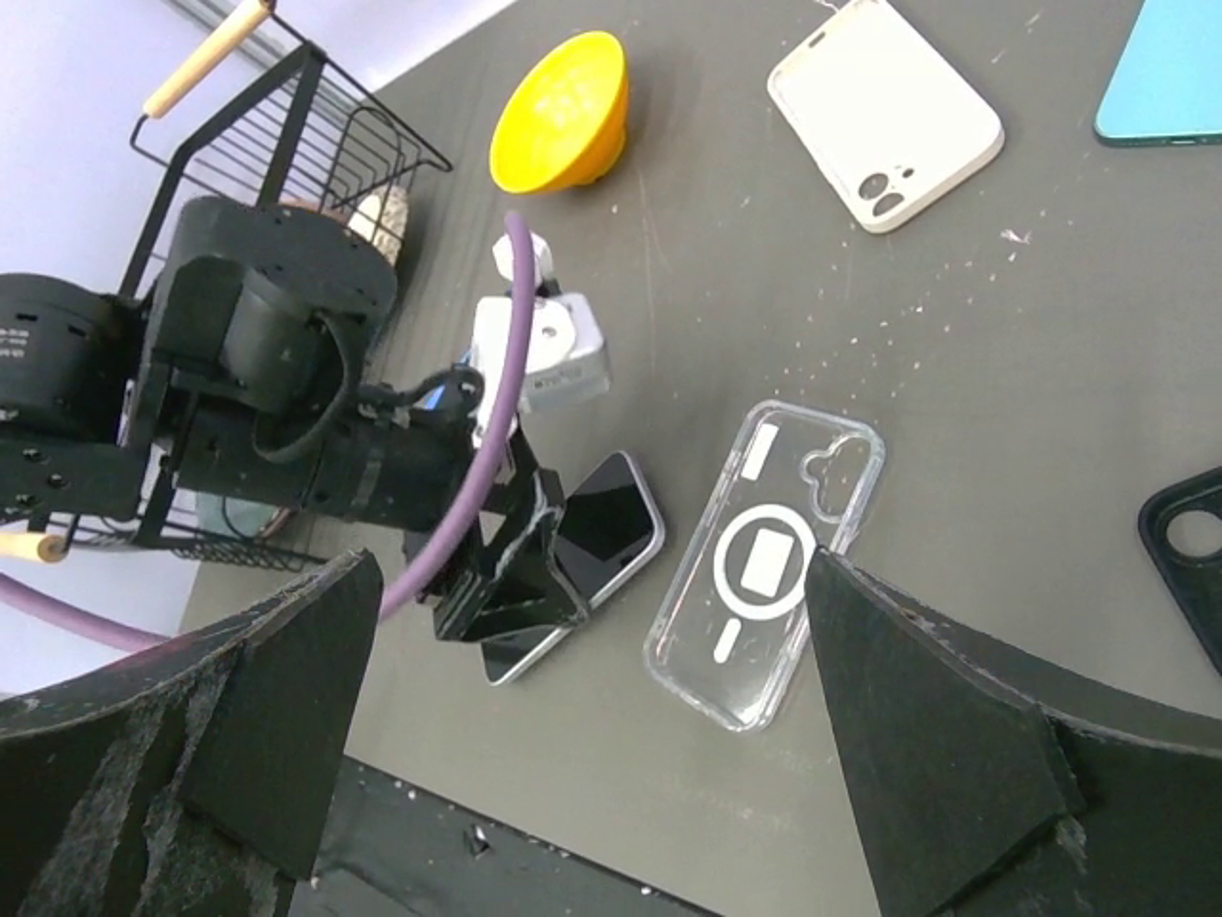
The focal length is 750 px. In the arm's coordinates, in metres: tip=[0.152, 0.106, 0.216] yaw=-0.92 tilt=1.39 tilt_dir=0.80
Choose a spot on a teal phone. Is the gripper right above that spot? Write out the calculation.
Teal phone: at (1165, 94)
Where the gripper would land: (936, 700)
Error right in the image ≈ 0.142 m
Error up in the image ≈ 0.226 m
Image right, in the arm's axes = (cos(yaw), sin(yaw)) = (cos(-0.92), sin(-0.92)) = (0.606, -0.796)
Image up, in the arm's axes = (-sin(yaw), cos(yaw)) = (0.796, 0.606)
Move = error right × image right + error up × image up = 0.142 × (0.606, -0.796) + 0.226 × (0.796, 0.606) = (0.266, 0.024) m
New position = tip + move = (0.152, 0.106) + (0.266, 0.024) = (0.418, 0.130) m
Distance to move = √(0.266² + 0.024²) = 0.267 m
Lined up (within 0.02 m)? 0.267 ≥ 0.02, so no
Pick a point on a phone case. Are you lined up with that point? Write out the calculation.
Phone case: at (888, 119)
Where the gripper would land: (936, 700)
Error right in the image ≈ 0.038 m, after correcting for the viewing angle (in raw pixels, the point is left of the landing spot)
Error up in the image ≈ 0.292 m
Image right, in the arm's axes = (cos(yaw), sin(yaw)) = (cos(-0.92), sin(-0.92)) = (0.606, -0.796)
Image up, in the arm's axes = (-sin(yaw), cos(yaw)) = (0.796, 0.606)
Move = error right × image right + error up × image up = 0.038 × (0.606, -0.796) + 0.292 × (0.796, 0.606) = (0.255, 0.147) m
New position = tip + move = (0.152, 0.106) + (0.255, 0.147) = (0.407, 0.253) m
Distance to move = √(0.255² + 0.147²) = 0.294 m
Lined up (within 0.02 m)? 0.294 ≥ 0.02, so no
